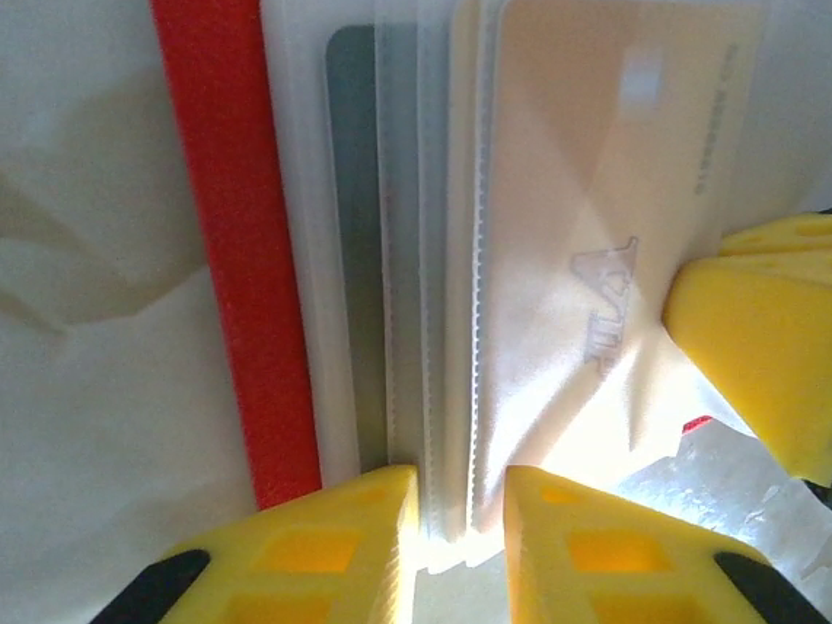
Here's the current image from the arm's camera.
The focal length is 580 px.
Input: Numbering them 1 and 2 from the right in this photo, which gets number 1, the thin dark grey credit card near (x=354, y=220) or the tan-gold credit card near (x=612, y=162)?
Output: The tan-gold credit card
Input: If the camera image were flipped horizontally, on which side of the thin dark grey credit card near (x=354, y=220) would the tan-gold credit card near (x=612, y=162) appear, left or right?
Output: Left
